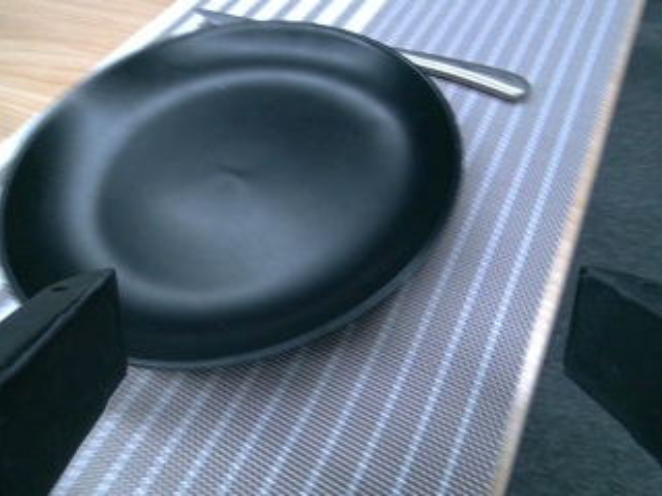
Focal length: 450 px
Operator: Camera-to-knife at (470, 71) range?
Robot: Maybe 265mm.
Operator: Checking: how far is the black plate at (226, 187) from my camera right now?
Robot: Estimated at 220mm.
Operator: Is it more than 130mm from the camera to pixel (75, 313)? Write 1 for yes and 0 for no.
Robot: 0
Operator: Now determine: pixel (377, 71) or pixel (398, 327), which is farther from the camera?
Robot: Pixel (377, 71) sits farther back.
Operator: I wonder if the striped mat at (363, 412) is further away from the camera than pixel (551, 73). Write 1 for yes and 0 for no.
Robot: 0
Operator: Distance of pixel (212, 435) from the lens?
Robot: Pixel (212, 435) sits about 160mm away.
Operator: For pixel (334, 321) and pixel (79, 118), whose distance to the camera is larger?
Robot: I'd go with pixel (79, 118).
